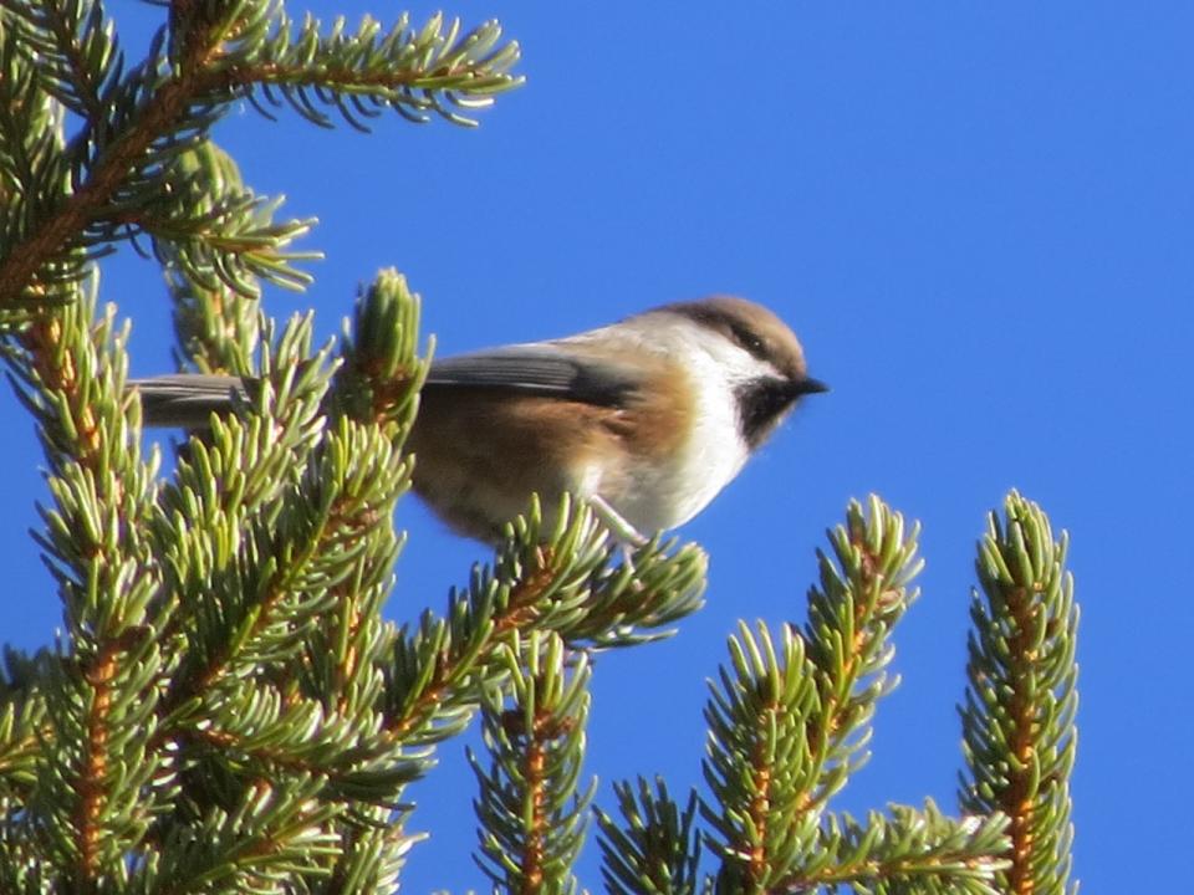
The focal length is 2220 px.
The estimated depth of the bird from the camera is 415 millimeters.
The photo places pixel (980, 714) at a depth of 266 millimeters.
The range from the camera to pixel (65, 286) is 267 millimeters.
